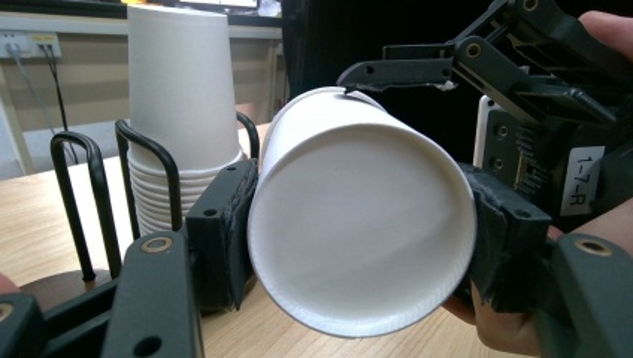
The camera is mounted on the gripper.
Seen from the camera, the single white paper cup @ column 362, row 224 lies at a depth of 8.2 centimeters.
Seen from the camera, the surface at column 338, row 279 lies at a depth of 8.5 centimeters.
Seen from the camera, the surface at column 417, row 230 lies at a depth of 8.3 centimeters.
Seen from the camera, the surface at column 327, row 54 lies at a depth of 128.2 centimeters.
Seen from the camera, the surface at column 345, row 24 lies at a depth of 113.3 centimeters.
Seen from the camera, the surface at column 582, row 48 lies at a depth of 10.6 centimeters.
